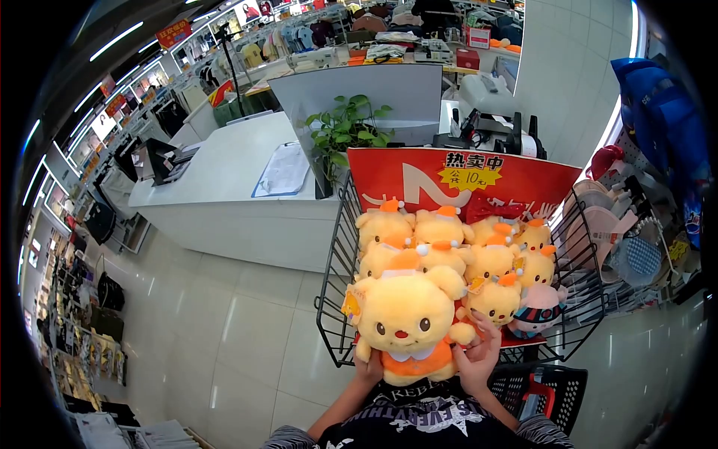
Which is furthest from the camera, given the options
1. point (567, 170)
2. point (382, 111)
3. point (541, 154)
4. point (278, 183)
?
point (278, 183)

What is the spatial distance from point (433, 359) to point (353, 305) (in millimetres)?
147

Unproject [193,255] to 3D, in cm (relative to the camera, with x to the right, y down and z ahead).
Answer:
(-162.8, 19.2, 171.7)

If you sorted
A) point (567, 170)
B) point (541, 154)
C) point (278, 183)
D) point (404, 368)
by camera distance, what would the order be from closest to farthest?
1. point (404, 368)
2. point (567, 170)
3. point (541, 154)
4. point (278, 183)

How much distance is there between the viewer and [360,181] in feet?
1.885

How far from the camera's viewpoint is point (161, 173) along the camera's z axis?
3.355 ft

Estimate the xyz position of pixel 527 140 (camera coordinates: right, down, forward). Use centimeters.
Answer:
(44.2, -26.2, 47.9)

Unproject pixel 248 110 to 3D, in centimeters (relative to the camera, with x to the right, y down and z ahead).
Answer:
(-139.5, -147.6, 216.9)

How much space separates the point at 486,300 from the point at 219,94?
3.414m

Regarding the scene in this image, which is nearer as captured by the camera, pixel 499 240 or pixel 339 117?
pixel 499 240

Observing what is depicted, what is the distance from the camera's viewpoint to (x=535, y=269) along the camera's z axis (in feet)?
1.623

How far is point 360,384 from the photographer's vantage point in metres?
0.342

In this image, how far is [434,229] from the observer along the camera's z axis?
21.88 inches

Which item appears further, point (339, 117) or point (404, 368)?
point (339, 117)

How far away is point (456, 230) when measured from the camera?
0.554 meters

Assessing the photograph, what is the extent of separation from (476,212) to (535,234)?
223mm

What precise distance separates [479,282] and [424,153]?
0.333 meters

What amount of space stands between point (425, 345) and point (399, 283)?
94 millimetres

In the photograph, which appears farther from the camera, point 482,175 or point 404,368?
point 482,175

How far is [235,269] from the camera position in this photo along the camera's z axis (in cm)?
159.6

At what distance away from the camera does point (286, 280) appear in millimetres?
1462

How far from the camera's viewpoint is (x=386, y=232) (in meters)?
0.573

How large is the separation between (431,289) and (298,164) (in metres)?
0.731
